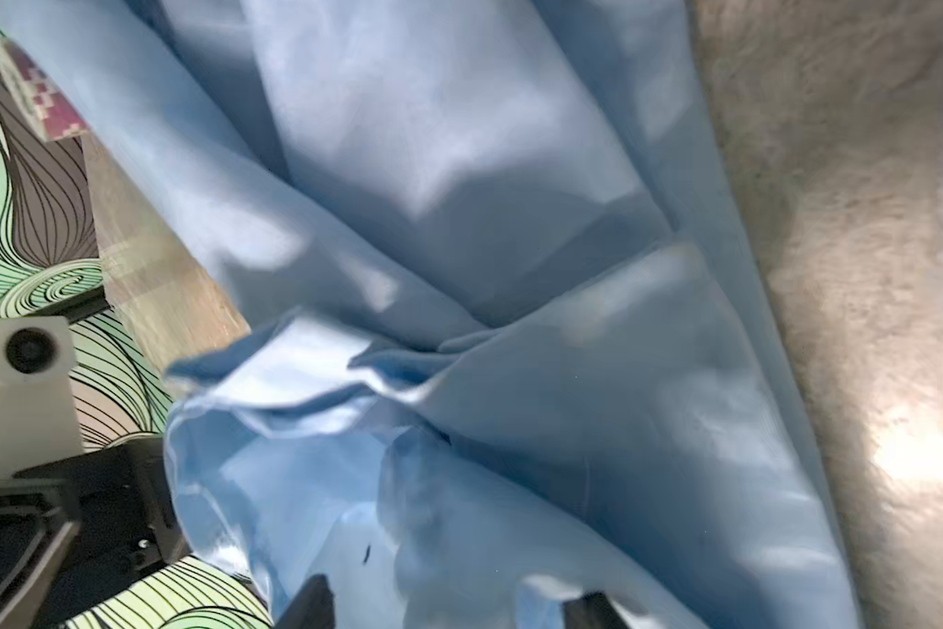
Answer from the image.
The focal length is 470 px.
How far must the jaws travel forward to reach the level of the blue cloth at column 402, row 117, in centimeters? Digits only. 6.2
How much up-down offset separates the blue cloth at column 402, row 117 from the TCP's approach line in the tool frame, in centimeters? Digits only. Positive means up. 8.1
